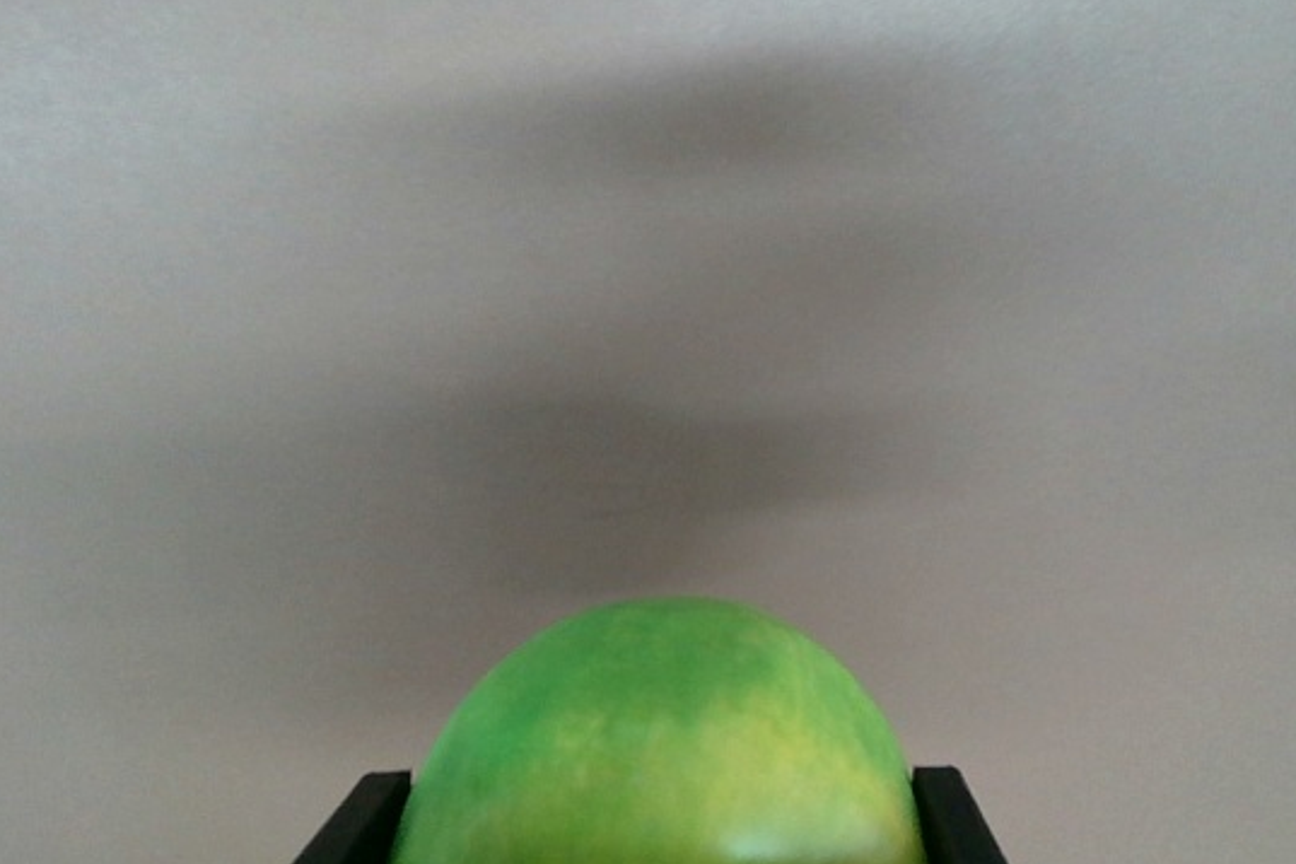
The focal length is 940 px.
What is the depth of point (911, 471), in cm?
32.3
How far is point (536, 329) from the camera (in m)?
0.318
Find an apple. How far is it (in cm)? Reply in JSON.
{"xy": [657, 833], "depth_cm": 11.2}
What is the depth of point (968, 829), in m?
0.128
